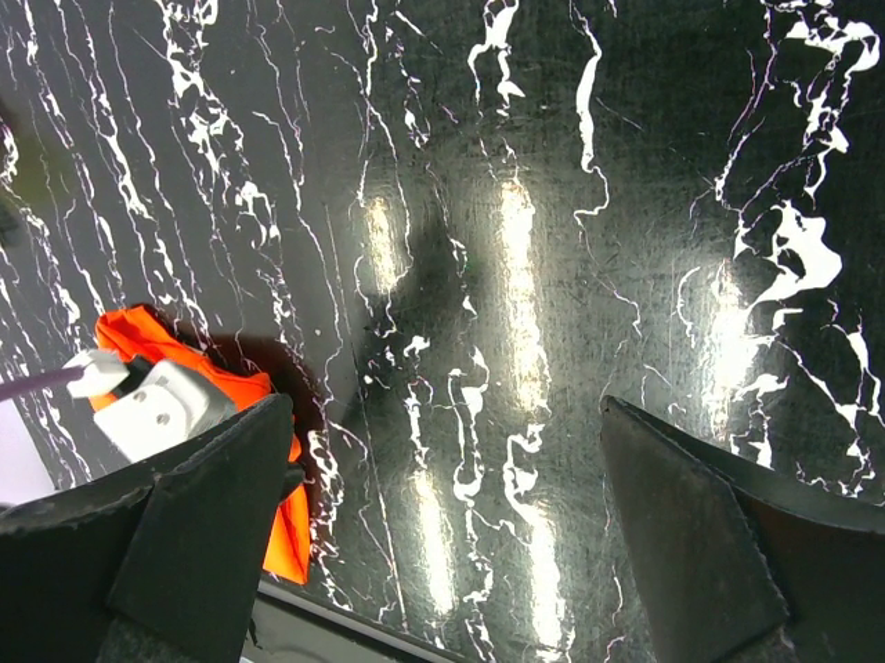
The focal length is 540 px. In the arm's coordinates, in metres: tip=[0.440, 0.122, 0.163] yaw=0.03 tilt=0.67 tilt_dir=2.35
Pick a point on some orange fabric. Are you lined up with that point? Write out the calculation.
Orange fabric: pixel (130, 332)
Spot straight below the gripper: (587, 273)
Gap right in the image ≈ -0.386 m
Gap up in the image ≈ -0.098 m
Image right, in the arm's axes = (cos(yaw), sin(yaw)) = (cos(0.03), sin(0.03)) = (1.000, 0.030)
Image up, in the arm's axes = (-sin(yaw), cos(yaw)) = (-0.030, 1.000)
Move = gap right × image right + gap up × image up = -0.386 × (1.000, 0.030) + (-0.098) × (-0.030, 1.000) = (-0.383, -0.110) m
Target = tip + move = (0.440, 0.122) + (-0.383, -0.110) = (0.057, 0.012) m
Distance to move = √((-0.383)² + (-0.110)²) = 0.398 m
Lined up (within 0.02 m)? 0.398 ≥ 0.02, so no
